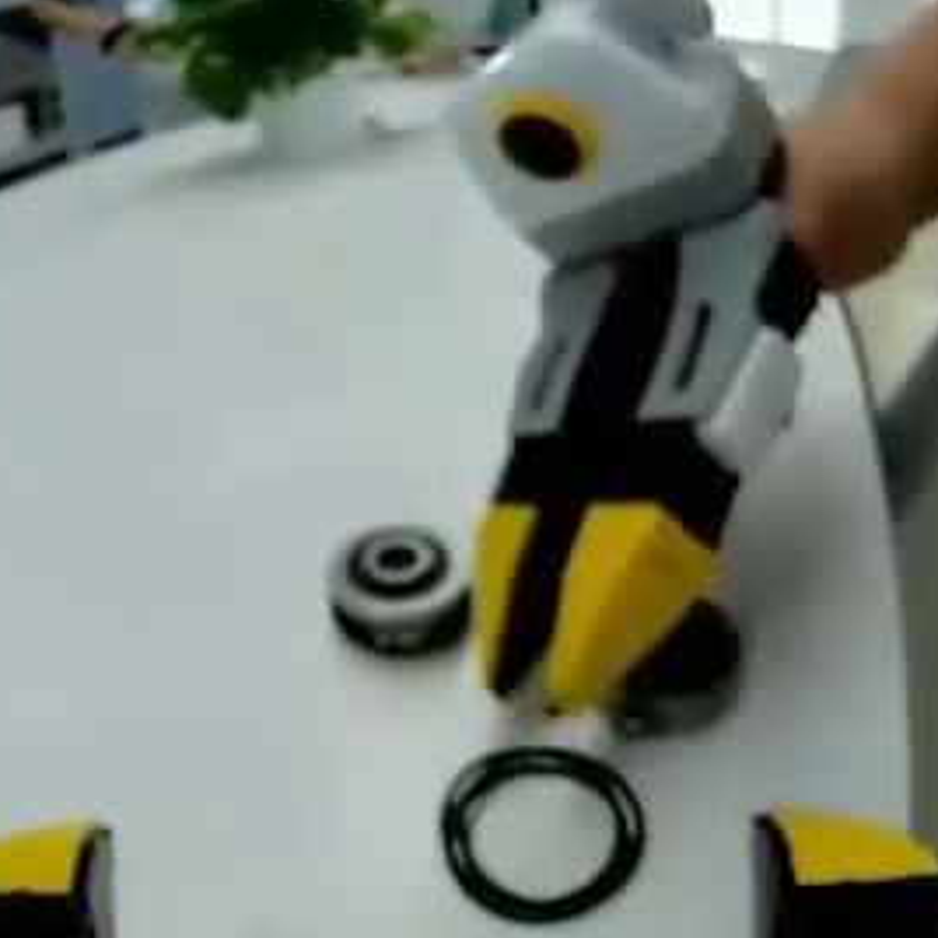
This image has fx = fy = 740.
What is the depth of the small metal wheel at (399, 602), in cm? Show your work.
Real size: about 4.0 cm
Endpoints: (399, 526), (399, 656)
Size in the image = 656 - 526 = 130 px
Distance from the camera = focal length * real size / size in the image = 740 * 4.0 / 130 = 22.8 cm
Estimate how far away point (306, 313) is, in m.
0.428
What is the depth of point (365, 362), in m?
0.370
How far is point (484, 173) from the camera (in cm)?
19.4
